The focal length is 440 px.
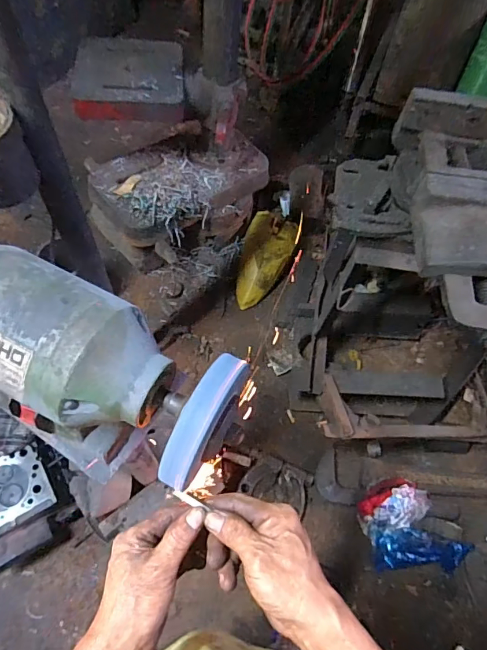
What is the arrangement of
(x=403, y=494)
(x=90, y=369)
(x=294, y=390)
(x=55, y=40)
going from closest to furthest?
(x=90, y=369), (x=403, y=494), (x=294, y=390), (x=55, y=40)

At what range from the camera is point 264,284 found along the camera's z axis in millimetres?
1518

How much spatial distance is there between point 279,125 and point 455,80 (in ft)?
2.453

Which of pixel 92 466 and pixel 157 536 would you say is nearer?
pixel 157 536

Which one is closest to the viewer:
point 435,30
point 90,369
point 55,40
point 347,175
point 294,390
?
point 90,369

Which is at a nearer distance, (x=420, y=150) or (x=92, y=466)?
(x=92, y=466)

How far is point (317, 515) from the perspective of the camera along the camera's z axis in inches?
49.16

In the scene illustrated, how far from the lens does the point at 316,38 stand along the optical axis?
1808 mm

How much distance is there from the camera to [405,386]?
4.083 ft

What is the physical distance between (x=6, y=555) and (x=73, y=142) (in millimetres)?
1758

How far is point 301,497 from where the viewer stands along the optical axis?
124.5 cm

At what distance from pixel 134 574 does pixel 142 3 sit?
2.749m

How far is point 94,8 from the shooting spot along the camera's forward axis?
7.139 ft

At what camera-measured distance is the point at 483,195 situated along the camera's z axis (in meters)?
0.752

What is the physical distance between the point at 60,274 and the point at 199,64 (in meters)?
1.123

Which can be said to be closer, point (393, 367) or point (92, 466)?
point (92, 466)

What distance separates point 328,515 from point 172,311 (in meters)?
0.817

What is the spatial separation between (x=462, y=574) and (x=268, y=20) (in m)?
2.256

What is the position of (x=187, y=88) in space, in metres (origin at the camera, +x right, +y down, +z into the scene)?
(-0.167, -0.707, 1.319)

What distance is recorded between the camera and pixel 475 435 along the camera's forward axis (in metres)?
1.145

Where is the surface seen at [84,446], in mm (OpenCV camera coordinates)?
(-177, 135, 488)

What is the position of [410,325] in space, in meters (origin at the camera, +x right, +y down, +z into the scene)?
(0.574, 0.003, 1.507)

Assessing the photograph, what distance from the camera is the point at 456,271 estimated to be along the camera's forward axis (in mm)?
719
